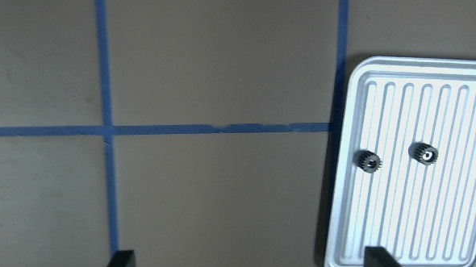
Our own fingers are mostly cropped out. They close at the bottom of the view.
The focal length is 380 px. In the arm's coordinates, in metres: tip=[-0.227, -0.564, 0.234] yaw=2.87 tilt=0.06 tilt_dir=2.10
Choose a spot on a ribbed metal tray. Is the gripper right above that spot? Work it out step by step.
Ribbed metal tray: pixel (412, 208)
Where the gripper would land: (220, 141)
Offset right in the picture ≈ 0.215 m
Offset up in the picture ≈ -0.086 m
Picture right, in the arm's axes = (cos(yaw), sin(yaw)) = (cos(2.87), sin(2.87)) = (-0.963, 0.268)
Picture up, in the arm's axes = (-sin(yaw), cos(yaw)) = (-0.268, -0.963)
Move = offset right × picture right + offset up × picture up = 0.215 × (-0.963, 0.268) + (-0.086) × (-0.268, -0.963) = (-0.184, 0.140) m
New position = tip + move = (-0.227, -0.564) + (-0.184, 0.140) = (-0.411, -0.424) m
Distance to move = √((-0.184)² + 0.140²) = 0.231 m
Lined up (within 0.02 m)? 0.231 ≥ 0.02, so no
